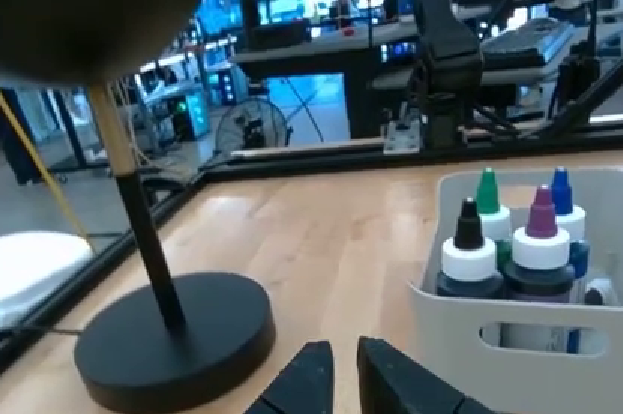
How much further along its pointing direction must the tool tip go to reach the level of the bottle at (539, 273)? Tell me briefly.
Around 13.6 centimetres forward.
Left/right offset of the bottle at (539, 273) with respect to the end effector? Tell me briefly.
That's 11.5 centimetres right.
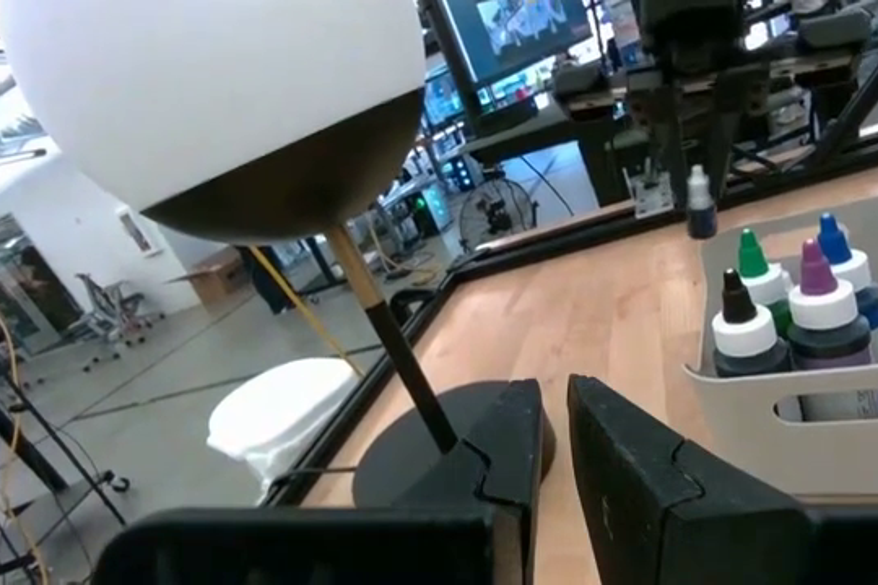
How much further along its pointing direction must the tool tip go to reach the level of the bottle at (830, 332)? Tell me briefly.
Around 12.4 centimetres forward.
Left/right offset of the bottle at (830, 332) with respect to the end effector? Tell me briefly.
That's 14.1 centimetres right.
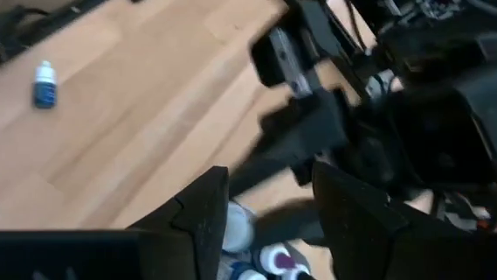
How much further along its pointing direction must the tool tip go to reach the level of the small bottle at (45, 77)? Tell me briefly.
Around 17.9 centimetres forward.
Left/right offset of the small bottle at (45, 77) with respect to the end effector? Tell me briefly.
That's 20.7 centimetres left.
